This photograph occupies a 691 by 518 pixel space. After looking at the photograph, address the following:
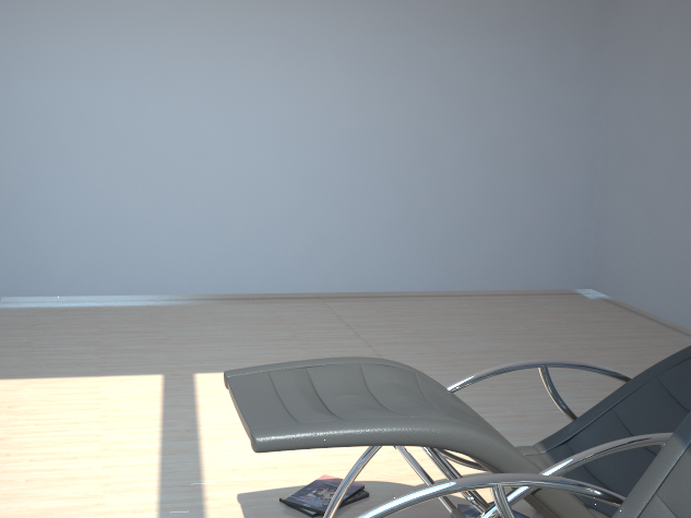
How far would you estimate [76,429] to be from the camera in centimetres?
449

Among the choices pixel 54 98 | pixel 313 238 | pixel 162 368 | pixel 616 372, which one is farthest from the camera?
pixel 313 238

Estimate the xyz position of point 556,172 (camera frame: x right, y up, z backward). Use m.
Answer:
(1.70, 0.70, -7.87)

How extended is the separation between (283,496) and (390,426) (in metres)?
1.39

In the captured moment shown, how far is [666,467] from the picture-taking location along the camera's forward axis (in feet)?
7.92

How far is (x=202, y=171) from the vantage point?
7150 millimetres

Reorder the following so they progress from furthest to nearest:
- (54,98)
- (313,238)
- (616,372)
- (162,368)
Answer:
1. (313,238)
2. (54,98)
3. (162,368)
4. (616,372)

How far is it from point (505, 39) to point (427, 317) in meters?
2.31

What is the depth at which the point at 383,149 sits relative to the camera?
7470 mm

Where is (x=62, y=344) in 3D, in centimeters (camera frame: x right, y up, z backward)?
(-174, -52, -592)

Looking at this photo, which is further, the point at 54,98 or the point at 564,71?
the point at 564,71

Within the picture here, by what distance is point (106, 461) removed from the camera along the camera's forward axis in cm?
413

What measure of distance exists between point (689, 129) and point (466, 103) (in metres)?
1.68

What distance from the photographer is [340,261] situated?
7539 millimetres

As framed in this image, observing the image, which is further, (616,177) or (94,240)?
(616,177)

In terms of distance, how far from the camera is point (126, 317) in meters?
6.65

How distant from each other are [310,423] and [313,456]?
173cm

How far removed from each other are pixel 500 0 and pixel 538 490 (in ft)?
18.0

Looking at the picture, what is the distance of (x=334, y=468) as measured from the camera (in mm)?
4179

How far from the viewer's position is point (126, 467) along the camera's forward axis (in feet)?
13.4

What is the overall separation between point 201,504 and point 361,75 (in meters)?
4.32

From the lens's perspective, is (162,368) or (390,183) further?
(390,183)

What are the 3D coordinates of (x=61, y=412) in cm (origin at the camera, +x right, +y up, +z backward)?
(-138, -75, -471)
